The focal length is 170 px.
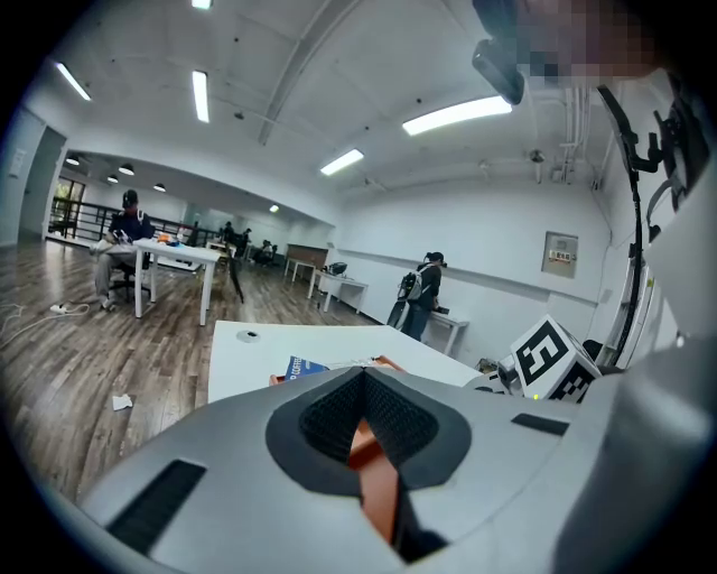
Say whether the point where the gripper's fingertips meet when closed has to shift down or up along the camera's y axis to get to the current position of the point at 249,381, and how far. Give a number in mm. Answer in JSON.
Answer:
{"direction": "down", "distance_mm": 131}

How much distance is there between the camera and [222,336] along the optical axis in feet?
1.149

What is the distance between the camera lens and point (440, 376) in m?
0.489

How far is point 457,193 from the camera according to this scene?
247.9 centimetres

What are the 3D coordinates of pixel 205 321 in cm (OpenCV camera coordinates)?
(-173.6, 40.8, 147.6)

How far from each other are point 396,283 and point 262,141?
4.388m

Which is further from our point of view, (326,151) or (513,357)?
(326,151)

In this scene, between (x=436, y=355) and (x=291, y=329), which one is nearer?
(x=291, y=329)

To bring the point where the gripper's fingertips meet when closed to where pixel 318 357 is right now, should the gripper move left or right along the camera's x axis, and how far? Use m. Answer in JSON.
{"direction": "left", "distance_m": 0.125}

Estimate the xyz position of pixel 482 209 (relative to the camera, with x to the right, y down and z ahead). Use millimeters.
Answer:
(1873, -1174, 2182)

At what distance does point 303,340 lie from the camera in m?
0.499

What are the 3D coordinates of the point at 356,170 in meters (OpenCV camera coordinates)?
(-0.110, -2.661, 3.535)

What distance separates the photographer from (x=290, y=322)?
2349mm

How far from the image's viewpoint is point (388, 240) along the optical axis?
3.515 meters

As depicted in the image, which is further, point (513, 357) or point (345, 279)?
point (345, 279)

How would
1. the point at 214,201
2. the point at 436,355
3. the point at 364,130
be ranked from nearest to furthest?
the point at 436,355 < the point at 364,130 < the point at 214,201

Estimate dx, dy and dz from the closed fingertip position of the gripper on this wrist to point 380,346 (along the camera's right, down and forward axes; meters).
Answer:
(0.064, 0.185, 0.514)

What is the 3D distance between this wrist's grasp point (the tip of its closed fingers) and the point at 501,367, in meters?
0.167

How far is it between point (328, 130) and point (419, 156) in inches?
67.83

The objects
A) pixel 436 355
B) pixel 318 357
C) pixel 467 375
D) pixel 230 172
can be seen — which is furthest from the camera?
pixel 230 172

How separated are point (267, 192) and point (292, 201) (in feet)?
2.198

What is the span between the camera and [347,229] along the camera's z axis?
4.575 m

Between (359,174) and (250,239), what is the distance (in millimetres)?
3893

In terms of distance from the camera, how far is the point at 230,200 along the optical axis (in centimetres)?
400.8

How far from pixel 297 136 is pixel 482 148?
3.396m

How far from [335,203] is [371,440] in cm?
518.2

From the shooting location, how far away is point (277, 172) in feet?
11.200
